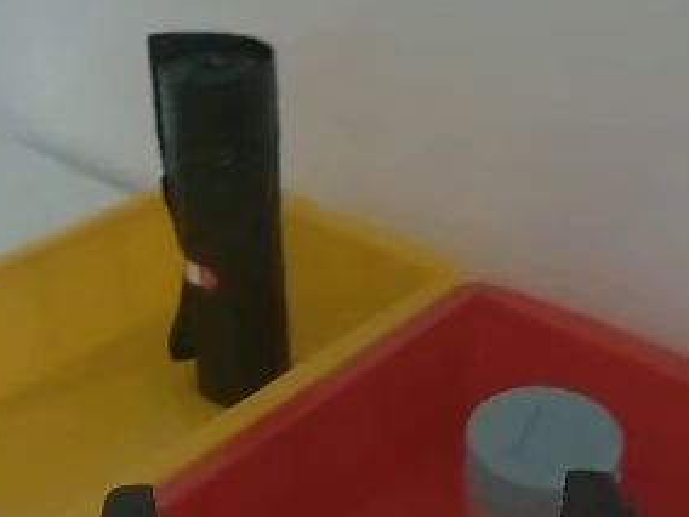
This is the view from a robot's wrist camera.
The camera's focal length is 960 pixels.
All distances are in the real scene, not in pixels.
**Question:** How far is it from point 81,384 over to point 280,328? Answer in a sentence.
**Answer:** The Euclidean distance from point 81,384 to point 280,328 measures 10.8cm.

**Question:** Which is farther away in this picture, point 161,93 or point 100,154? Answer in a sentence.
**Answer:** Between point 161,93 and point 100,154, the more distant from the lens is point 100,154.

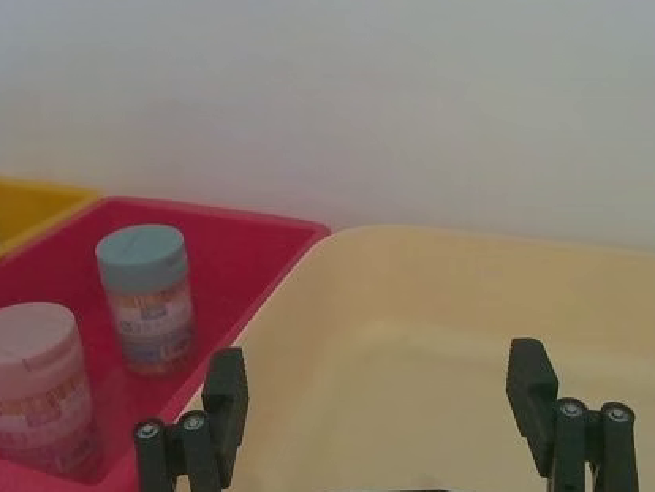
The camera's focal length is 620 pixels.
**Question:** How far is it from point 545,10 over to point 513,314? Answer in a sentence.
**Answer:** The Euclidean distance from point 545,10 to point 513,314 measures 18.1cm.

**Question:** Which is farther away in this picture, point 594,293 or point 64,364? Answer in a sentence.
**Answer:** Between point 594,293 and point 64,364, the more distant from the lens is point 594,293.

